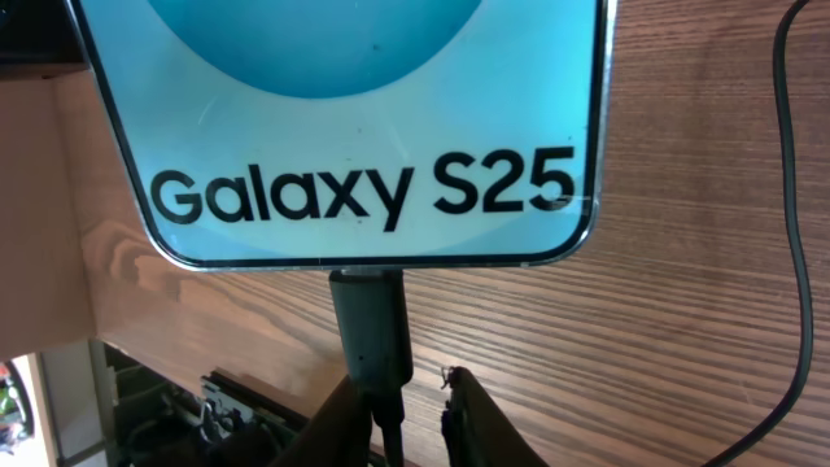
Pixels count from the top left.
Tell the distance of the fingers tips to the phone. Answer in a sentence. The phone is 6.1 centimetres away.
